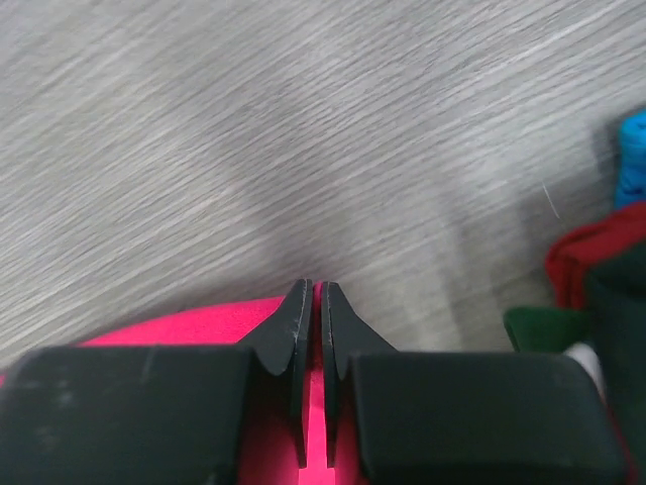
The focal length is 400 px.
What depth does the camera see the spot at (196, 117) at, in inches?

6.8 inches.

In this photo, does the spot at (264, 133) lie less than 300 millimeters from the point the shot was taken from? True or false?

True.

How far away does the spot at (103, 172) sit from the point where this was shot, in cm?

18.4 centimeters.

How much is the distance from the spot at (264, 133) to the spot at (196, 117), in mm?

32 millimeters.

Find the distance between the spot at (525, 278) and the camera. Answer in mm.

165 millimeters.

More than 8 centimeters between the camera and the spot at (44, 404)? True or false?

False.

